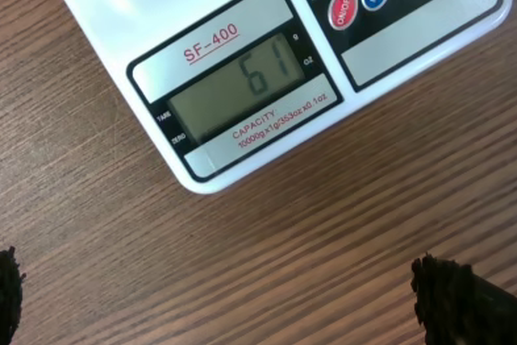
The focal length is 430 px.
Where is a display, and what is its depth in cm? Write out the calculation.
Pixel: (258, 75)
Endpoints: (183, 123), (294, 54)
Apparent span = √((294 - 183)² + (123 - 54)²) = 131 px
True span ≈ 5.0 cm
Depth = focal length × true span / apparent span = 430 × 5.0 / 131 = 16.4 cm
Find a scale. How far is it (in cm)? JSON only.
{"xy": [255, 38], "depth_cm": 16.2}
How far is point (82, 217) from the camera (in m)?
0.19
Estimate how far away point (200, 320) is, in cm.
19.5
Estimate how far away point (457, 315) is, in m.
0.09
